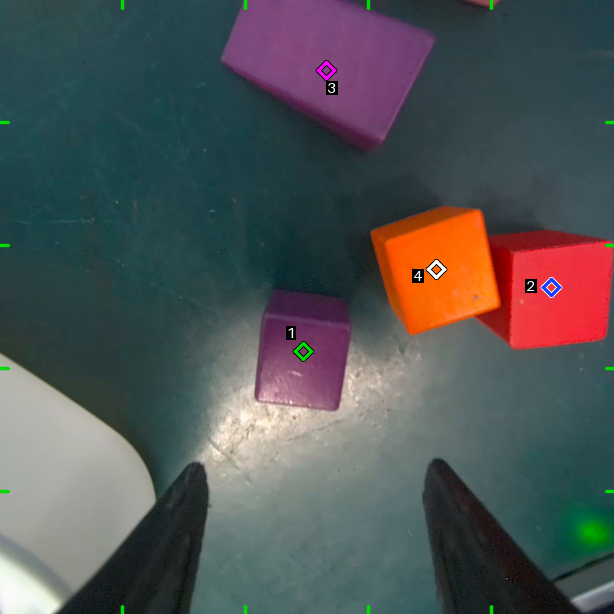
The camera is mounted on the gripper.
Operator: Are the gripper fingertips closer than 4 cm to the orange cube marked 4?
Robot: no
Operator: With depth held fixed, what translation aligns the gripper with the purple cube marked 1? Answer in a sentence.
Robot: Shift it 0 cm to the left and 2 cm up.
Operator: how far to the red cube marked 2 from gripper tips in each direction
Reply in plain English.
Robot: 7 cm to the right, 4 cm up and 3 cm forward in the hand's frame.
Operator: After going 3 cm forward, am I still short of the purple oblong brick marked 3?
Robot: yes
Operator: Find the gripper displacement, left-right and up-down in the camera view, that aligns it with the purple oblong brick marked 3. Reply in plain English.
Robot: Needs 0 cm to the right and 10 cm up to point at the purple oblong brick marked 3.
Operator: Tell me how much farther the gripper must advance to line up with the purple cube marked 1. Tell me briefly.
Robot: Approximately 3 cm.
